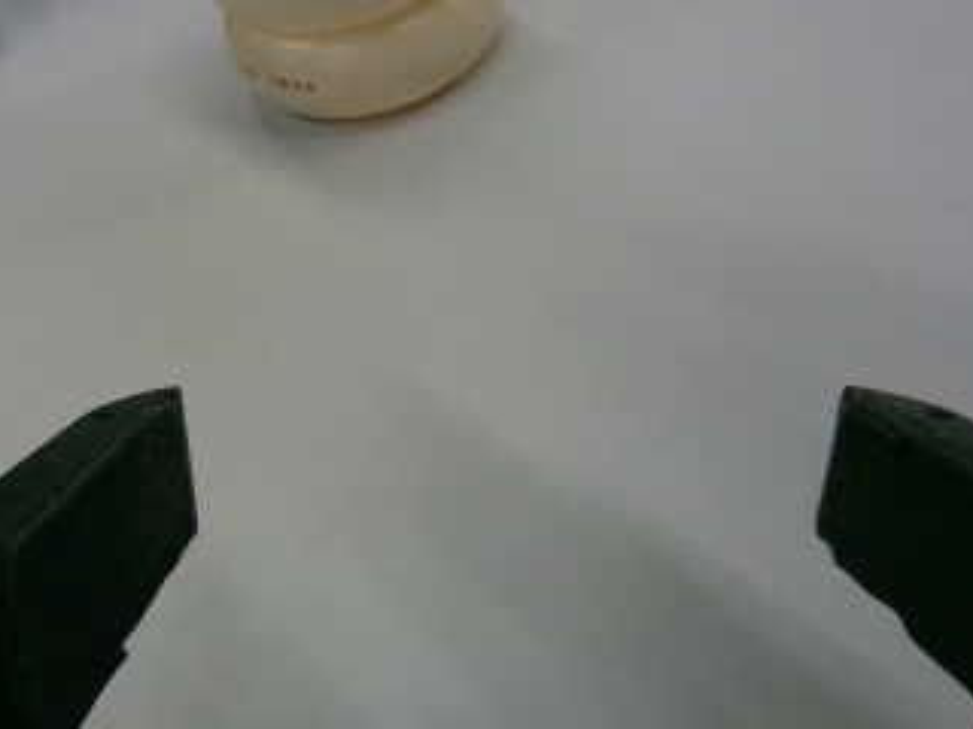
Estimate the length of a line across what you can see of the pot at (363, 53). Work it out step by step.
Real size ≈ 8.2 cm
Edges: (235, 60), (475, 60)
Apparent size = 475 − 235 = 240 px
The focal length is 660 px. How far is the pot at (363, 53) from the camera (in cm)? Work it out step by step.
Depth = focal length × real size / apparent size = 660 × 8.2 / 240 = 22.5 cm
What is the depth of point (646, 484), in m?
0.142
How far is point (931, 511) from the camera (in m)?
0.072
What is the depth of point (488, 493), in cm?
14.7
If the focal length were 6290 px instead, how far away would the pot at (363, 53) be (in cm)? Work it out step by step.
Depth = focal length × real size / apparent size = 6290 × 8.2 / 240 = 214.9 cm
